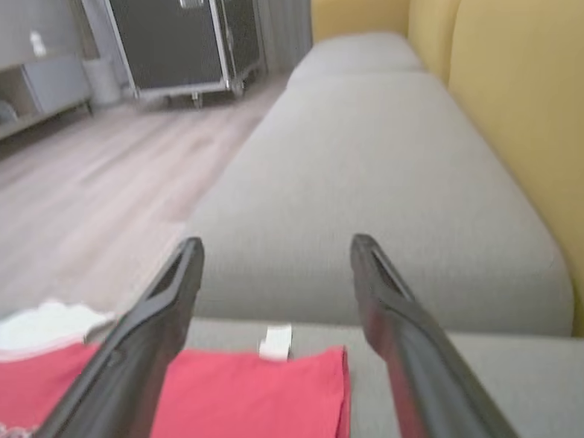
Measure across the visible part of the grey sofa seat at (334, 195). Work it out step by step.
True size ≈ 52.1 cm
Opposite edges: (211, 189), (531, 206)
Apparent size = √((531 − 211)² + (206 − 189)²) = 320 px
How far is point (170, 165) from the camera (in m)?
1.764
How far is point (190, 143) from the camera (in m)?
1.999
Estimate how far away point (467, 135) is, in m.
0.749
